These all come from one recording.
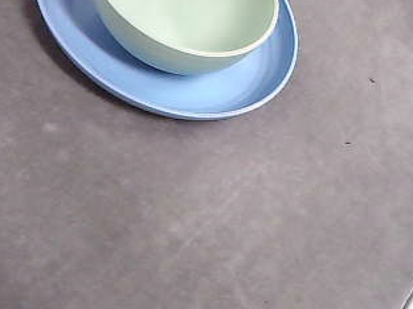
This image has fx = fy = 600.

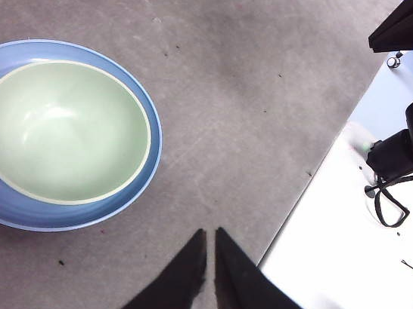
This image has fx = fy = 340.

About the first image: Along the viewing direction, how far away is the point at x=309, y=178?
around 0.451 m
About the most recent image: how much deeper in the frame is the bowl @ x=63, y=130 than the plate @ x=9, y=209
around 0.069 m
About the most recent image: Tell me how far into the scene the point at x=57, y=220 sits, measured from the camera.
around 0.287 m
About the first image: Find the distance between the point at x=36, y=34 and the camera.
around 0.433 m
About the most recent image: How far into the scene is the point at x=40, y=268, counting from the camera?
around 0.296 m
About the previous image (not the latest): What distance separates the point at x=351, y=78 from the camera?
around 0.524 m
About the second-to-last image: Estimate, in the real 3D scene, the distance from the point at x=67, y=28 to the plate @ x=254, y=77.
around 0.142 m
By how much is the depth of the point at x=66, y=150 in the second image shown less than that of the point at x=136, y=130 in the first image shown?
0.085 m
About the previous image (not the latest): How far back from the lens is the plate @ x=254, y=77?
around 0.473 m
